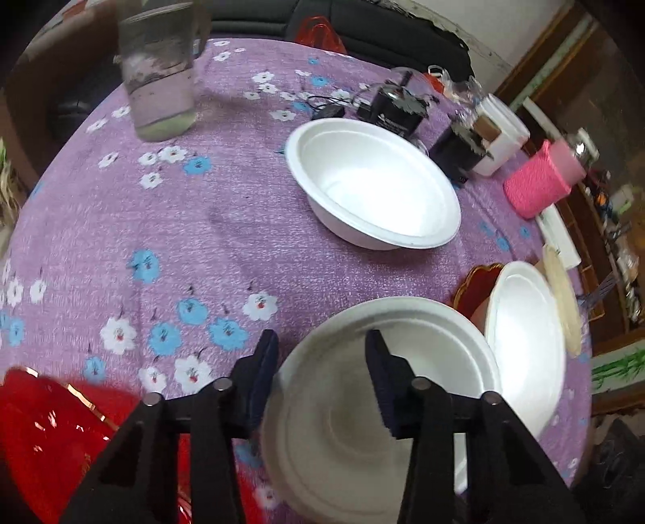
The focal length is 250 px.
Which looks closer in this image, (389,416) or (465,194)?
(389,416)

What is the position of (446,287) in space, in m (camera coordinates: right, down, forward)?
(0.106, 0.014, 0.192)

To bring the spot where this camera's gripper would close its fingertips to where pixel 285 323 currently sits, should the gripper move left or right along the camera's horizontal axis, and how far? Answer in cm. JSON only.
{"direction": "left", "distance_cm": 2.2}

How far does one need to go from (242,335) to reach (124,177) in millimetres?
164

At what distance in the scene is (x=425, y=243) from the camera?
0.431 ft

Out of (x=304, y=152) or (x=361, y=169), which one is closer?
(x=304, y=152)

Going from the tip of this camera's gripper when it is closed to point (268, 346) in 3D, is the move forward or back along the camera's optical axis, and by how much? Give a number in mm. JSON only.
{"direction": "back", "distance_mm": 28}

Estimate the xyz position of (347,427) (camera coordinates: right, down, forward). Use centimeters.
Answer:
(1.4, 8.8, 11.9)

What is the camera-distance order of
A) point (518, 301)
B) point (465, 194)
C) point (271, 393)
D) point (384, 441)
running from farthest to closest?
1. point (465, 194)
2. point (518, 301)
3. point (384, 441)
4. point (271, 393)

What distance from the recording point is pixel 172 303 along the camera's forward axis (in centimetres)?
13.0

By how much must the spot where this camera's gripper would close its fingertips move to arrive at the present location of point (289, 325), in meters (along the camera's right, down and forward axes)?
(-0.020, -0.002, 0.016)

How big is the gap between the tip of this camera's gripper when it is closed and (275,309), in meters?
0.035

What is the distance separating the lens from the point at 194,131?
0.184 meters

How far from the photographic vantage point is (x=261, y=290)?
149 mm

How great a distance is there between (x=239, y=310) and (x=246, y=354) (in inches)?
1.07

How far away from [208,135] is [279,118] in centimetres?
7.5

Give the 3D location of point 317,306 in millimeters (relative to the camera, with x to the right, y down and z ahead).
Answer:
(-3, 22, 156)

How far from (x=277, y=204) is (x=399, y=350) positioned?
0.129m

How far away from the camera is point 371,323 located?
4.51 inches

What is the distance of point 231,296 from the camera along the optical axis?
0.469ft

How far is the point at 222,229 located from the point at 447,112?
44.3 cm

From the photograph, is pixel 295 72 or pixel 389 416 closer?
pixel 389 416

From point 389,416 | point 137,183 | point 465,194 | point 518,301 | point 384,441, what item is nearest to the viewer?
point 389,416

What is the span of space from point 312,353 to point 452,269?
0.524ft

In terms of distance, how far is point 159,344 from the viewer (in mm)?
119

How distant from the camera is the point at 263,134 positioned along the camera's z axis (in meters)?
0.202

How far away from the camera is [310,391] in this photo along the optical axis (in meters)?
0.111
